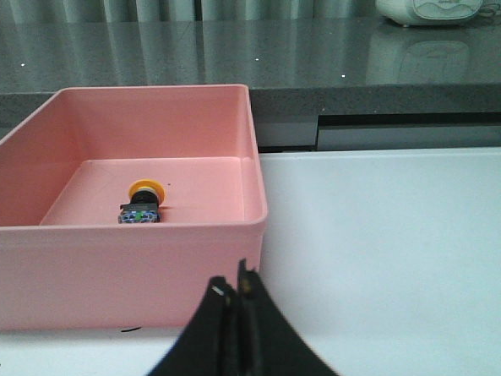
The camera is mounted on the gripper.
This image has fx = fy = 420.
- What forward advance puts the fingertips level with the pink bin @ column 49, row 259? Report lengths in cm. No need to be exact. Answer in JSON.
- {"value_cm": 15}
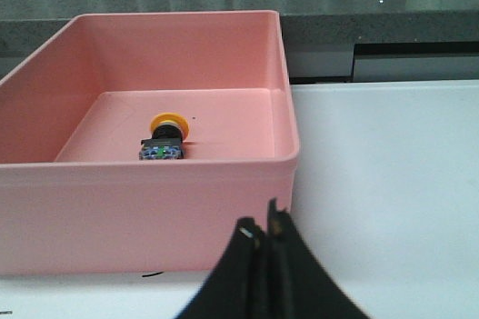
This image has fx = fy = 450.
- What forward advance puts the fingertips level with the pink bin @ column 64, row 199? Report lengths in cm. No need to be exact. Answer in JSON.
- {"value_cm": 15}
